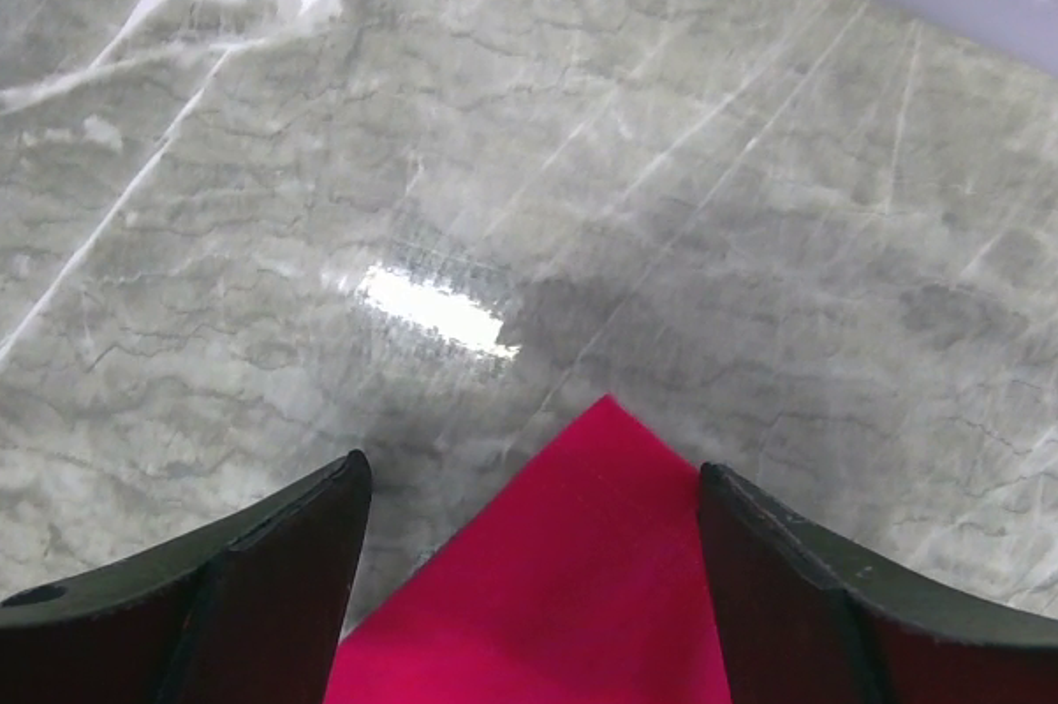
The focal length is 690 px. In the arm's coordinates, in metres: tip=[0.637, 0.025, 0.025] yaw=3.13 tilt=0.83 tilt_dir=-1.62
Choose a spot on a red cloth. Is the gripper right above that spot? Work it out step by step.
Red cloth: pixel (539, 674)
Spot straight below the gripper: (531, 472)
Gap right in the image ≈ 0.003 m
Gap up in the image ≈ -0.047 m
Image right, in the arm's axes = (cos(yaw), sin(yaw)) = (cos(3.13), sin(3.13)) = (-1.000, 0.012)
Image up, in the arm's axes = (-sin(yaw), cos(yaw)) = (-0.012, -1.000)
Move = gap right × image right + gap up × image up = 0.003 × (-1.000, 0.012) + (-0.047) × (-0.012, -1.000) = (-0.002, 0.047) m
Target = tip + move = (0.637, 0.025) + (-0.002, 0.047) = (0.635, 0.072) m
Length of the move = √((-0.002)² + 0.047²) = 0.047 m
Lined up (within 0.02 m)? 0.047 ≥ 0.02, so no
